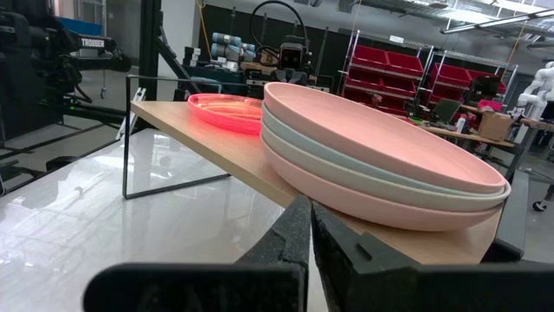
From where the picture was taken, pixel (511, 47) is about 358.8 cm away.
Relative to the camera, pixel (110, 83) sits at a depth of 87.2 cm.
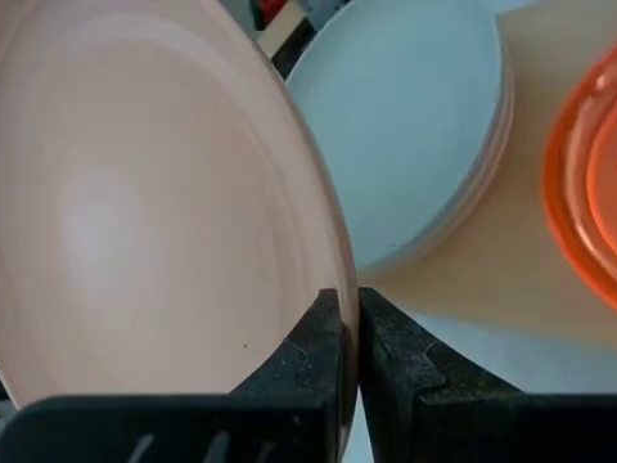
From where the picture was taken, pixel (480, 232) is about 23.2 cm away.
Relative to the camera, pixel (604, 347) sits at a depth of 18.0 cm.
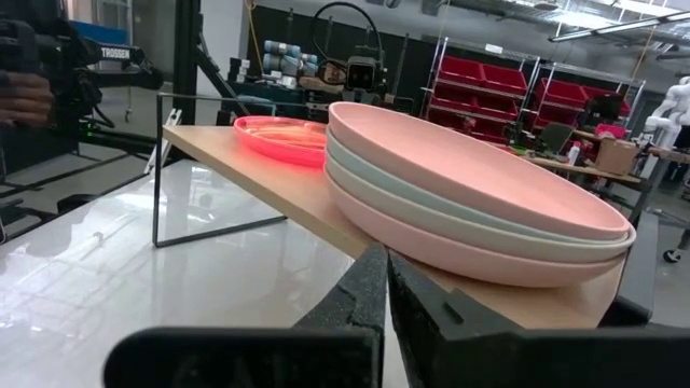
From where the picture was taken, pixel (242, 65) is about 240.3 cm away.
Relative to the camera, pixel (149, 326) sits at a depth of 29.2 cm.
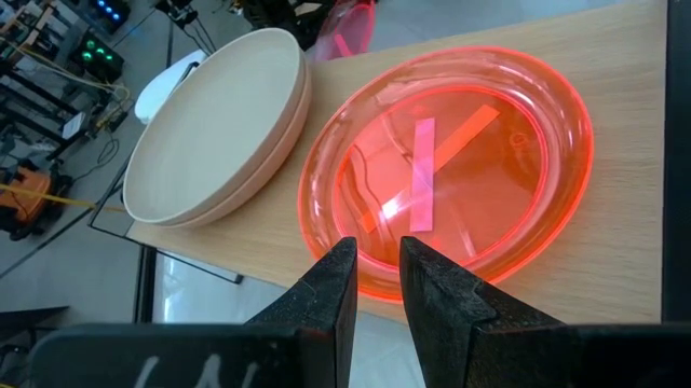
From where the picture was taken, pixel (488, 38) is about 22.8 cm away.
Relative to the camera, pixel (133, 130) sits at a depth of 300.2 cm.
